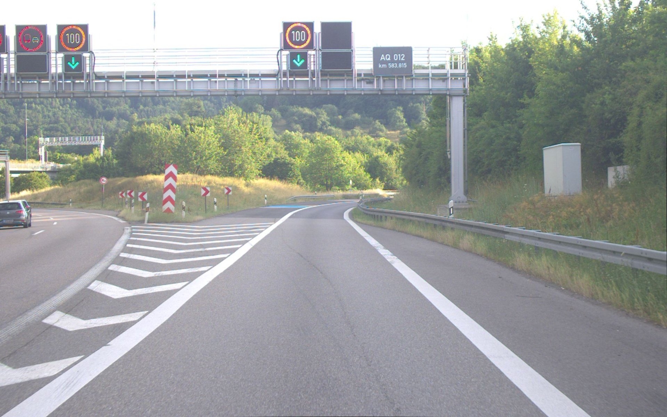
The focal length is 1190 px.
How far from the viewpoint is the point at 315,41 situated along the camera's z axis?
52.0 meters

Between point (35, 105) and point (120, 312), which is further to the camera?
point (35, 105)

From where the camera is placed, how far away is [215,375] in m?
10.1

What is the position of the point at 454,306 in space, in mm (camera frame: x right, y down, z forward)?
(1722, 1414, 16599)

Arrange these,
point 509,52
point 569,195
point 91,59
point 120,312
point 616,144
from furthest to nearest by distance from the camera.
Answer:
point 509,52, point 91,59, point 616,144, point 569,195, point 120,312

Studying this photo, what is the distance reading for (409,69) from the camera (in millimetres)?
51987

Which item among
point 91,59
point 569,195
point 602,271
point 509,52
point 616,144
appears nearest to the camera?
point 602,271

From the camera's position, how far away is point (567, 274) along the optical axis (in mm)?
20691

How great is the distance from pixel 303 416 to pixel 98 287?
11.4 metres

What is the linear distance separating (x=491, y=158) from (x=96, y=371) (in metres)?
52.9

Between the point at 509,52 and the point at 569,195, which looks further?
the point at 509,52

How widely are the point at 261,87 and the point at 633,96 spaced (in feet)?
59.4

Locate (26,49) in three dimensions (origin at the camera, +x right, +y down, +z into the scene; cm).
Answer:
(-1321, -665, 5156)

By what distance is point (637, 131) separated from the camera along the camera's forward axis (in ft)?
113

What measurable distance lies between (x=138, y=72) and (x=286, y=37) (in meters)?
6.70

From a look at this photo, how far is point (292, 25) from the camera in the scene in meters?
51.6

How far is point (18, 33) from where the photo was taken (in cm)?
5166

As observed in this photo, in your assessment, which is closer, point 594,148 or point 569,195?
point 569,195

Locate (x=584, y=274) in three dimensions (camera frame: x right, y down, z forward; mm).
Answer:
(4190, 1161, 19724)

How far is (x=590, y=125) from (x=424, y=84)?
924 cm

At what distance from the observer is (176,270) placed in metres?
23.6

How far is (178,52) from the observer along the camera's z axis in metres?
53.1

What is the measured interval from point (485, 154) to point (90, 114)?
21234 millimetres
